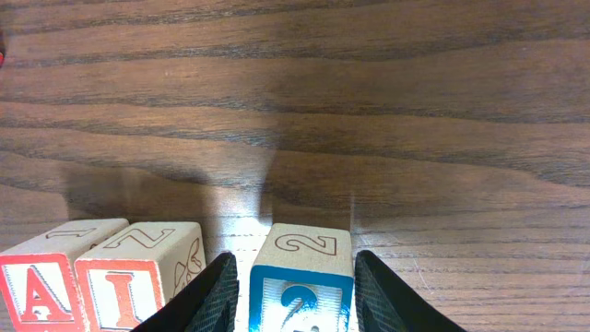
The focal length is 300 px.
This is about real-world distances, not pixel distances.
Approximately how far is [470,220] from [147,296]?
11.0 cm

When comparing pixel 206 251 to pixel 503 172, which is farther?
pixel 206 251

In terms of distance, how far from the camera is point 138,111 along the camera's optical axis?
4.43 inches

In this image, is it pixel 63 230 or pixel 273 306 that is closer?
pixel 273 306

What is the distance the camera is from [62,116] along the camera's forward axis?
4.64 inches

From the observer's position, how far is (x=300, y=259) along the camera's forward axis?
3.46 inches

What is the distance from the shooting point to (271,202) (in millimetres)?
112

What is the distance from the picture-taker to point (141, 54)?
10.8 centimetres

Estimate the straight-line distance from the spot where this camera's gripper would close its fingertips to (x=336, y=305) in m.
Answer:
0.018

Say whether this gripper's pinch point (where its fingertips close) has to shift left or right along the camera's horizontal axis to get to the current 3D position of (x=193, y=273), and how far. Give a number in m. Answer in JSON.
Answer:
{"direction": "left", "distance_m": 0.036}

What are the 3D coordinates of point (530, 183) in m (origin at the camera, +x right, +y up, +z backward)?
(0.079, -0.006, -0.098)

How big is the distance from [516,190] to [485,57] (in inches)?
1.77

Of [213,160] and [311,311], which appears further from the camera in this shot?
[213,160]

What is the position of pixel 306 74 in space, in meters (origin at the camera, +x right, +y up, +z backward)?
(0.005, 0.031, -0.101)

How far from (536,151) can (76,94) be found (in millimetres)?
165

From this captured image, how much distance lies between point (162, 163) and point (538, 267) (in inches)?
5.55

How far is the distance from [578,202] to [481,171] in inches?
1.25

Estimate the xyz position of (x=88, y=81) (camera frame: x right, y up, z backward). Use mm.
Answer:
(-78, 32, -113)

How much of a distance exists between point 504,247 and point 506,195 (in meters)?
0.019

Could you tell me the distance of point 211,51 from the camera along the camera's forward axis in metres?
0.104

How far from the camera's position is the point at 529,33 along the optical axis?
8.9cm

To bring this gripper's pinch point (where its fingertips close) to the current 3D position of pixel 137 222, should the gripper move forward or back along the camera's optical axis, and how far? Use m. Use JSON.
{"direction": "forward", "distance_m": 0.026}

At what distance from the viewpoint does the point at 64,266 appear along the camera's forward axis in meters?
0.095

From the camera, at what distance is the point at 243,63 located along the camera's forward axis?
0.339ft

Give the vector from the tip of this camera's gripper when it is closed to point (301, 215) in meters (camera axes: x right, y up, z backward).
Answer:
(0.004, 0.016, -0.017)
